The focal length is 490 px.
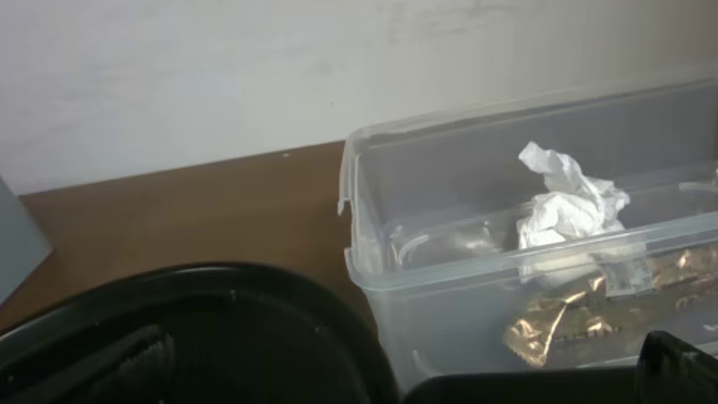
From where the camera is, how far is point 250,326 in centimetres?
36.0

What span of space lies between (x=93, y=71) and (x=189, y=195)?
0.192 m

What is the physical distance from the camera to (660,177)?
0.397 m

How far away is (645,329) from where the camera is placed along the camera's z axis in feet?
0.922

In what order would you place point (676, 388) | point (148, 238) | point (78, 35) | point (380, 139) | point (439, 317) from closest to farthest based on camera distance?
point (676, 388), point (439, 317), point (380, 139), point (148, 238), point (78, 35)

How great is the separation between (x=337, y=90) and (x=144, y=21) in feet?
0.763

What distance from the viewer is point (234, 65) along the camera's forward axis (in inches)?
23.22

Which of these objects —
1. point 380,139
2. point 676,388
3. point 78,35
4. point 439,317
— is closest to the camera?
point 676,388

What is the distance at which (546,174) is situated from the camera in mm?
334

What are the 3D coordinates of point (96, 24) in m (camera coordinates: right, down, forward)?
(-0.301, -0.205, 0.574)

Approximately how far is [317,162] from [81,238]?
0.267m

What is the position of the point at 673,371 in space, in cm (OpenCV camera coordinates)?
(5.4, 2.9, 8.0)

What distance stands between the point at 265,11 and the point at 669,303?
19.33 inches

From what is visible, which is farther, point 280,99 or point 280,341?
point 280,99

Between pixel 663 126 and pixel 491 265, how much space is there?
0.264 m

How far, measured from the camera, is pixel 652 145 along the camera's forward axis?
0.384m

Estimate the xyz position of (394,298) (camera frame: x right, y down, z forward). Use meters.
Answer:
(0.017, 0.044, 0.227)

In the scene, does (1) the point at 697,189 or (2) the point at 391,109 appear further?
(2) the point at 391,109

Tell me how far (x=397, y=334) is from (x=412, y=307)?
0.028m

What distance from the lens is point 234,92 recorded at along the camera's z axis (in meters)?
0.607

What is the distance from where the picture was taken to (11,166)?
675 mm

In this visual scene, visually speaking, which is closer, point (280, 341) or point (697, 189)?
point (280, 341)

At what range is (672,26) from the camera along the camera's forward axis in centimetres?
53.6
